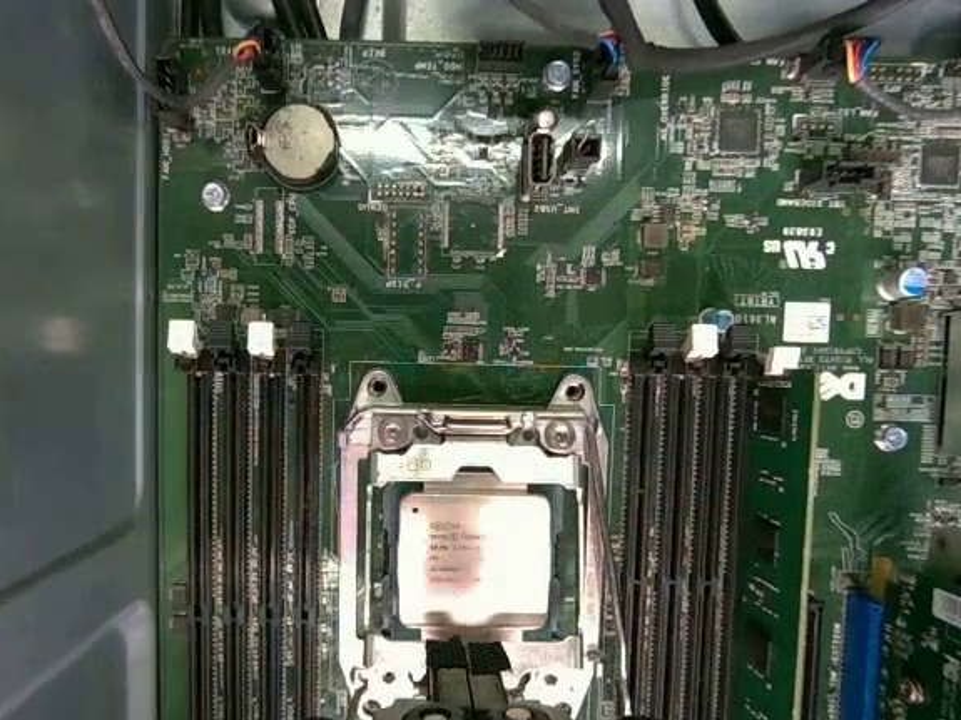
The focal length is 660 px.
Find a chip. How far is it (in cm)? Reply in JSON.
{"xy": [739, 126], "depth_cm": 18.6}
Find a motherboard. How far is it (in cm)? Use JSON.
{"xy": [562, 354], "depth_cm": 19.0}
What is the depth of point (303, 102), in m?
0.18
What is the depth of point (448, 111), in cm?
18.5
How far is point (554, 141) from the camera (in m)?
0.17
